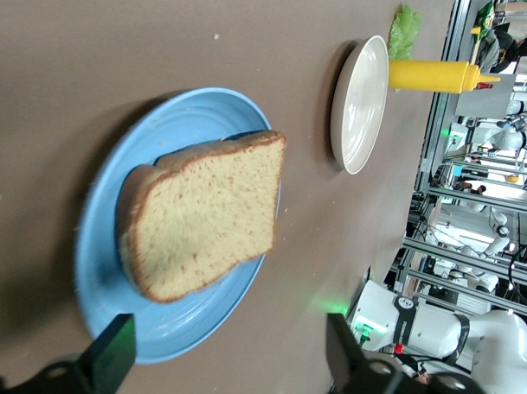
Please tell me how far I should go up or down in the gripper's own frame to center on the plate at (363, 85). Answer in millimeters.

194 mm up.

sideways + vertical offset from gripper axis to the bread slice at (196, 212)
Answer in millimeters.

29 mm left, 43 mm up.

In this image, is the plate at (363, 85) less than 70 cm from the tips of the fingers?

Yep.

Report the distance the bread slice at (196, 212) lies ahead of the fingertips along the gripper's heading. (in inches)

3.0 in.

